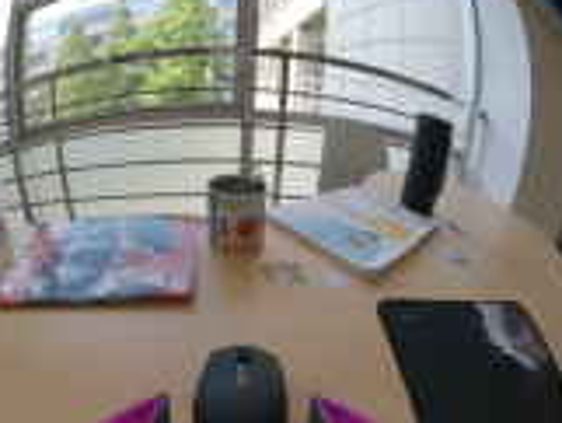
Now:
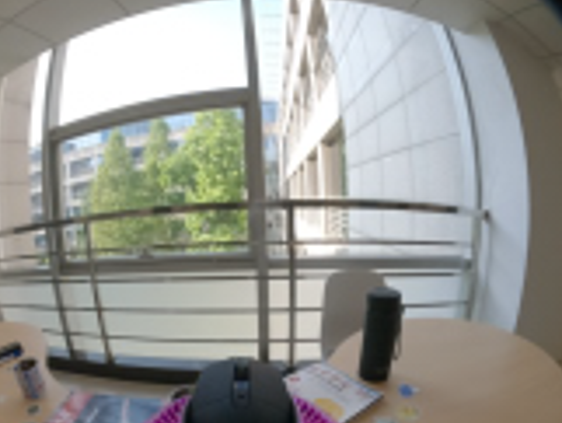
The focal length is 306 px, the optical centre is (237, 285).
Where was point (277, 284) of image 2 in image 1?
[264, 134]
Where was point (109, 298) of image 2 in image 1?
[75, 157]
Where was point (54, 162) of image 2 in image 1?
[20, 36]
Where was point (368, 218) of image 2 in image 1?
[364, 84]
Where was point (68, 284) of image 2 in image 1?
[28, 151]
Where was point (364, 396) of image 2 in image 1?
[422, 223]
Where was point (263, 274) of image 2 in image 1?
[248, 123]
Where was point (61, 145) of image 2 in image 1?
[29, 17]
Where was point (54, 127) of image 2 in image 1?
[23, 2]
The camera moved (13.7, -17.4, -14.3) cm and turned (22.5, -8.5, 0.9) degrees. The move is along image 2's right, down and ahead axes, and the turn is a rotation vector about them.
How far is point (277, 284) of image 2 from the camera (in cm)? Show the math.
Match in image 1: (264, 134)
Lens distortion: too large to triangulate
Depth ~ 184.8 cm
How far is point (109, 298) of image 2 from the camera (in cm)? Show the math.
Match in image 1: (75, 157)
Lens distortion: too large to triangulate
Depth ~ 197.5 cm
